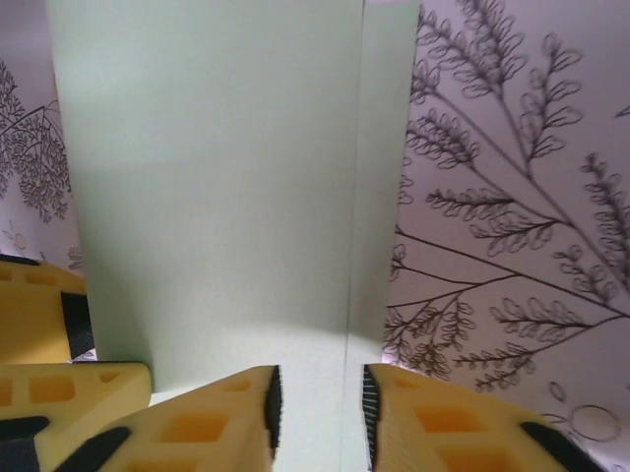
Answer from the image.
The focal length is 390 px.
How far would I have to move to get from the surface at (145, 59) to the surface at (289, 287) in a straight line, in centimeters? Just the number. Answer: 7.2
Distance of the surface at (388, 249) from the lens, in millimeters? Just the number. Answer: 96
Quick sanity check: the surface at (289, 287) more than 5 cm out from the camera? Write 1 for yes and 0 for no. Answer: 1
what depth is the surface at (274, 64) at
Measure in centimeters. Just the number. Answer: 9.3
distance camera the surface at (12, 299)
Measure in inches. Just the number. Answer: 5.0
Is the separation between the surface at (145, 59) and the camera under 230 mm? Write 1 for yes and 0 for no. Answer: 1
